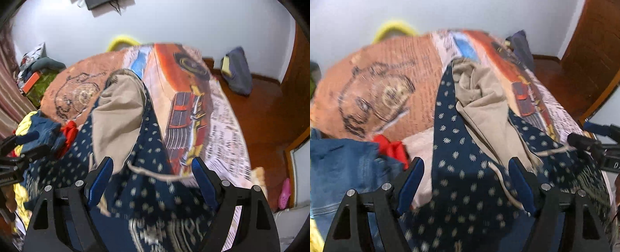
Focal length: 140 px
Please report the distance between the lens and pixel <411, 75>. 33.8 cm
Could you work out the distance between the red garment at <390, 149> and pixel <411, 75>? 21.7 cm
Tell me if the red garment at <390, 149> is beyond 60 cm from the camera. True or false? False
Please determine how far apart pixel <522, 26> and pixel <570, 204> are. 159.5 cm
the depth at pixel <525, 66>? 46.6 cm
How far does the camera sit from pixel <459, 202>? 17.4 cm
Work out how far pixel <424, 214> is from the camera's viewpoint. 15.2 cm
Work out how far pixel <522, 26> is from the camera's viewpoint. 106.9 cm
